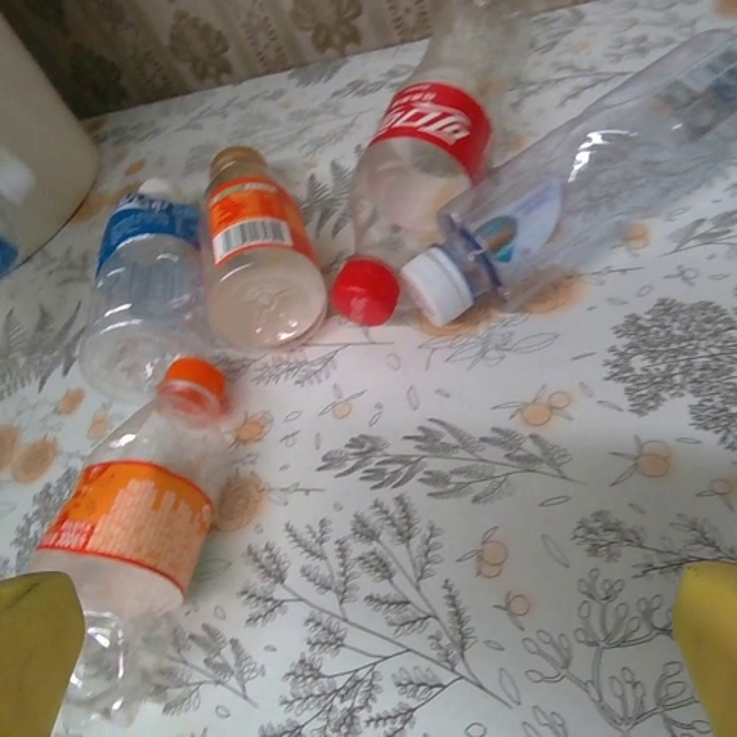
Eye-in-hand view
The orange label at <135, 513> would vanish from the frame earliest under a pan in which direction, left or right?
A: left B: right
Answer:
B
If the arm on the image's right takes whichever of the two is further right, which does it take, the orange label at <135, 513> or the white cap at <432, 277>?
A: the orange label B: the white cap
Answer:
B
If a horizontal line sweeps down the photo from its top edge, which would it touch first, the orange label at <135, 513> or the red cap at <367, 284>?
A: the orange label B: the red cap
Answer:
B
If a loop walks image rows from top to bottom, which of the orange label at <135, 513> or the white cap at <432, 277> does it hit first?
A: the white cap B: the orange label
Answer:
A
